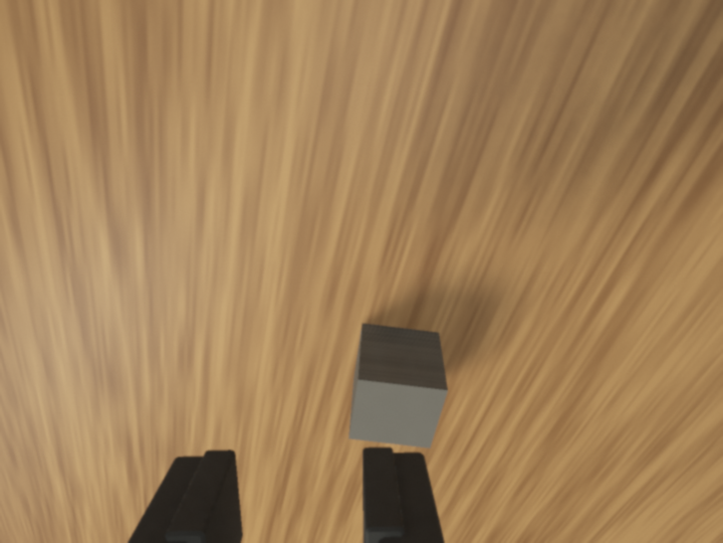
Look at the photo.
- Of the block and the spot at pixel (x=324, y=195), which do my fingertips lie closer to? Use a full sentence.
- Between the block and the spot at pixel (x=324, y=195), the end effector is closest to the block.
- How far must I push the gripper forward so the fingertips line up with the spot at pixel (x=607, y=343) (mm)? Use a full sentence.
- The axial distance from the jaws to the spot at pixel (x=607, y=343) is 54 millimetres.
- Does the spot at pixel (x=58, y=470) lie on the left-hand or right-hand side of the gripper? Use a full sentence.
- Relative to my fingers, the spot at pixel (x=58, y=470) is on my left.
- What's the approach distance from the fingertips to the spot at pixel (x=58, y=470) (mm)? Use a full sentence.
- For the fingertips to be even with the spot at pixel (x=58, y=470), the arm must advance 91 millimetres.
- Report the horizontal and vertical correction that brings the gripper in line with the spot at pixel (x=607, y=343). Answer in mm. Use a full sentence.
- Lining the jaws up with the spot at pixel (x=607, y=343) requires a translation of 94 millimetres to the right and 9 millimetres up.
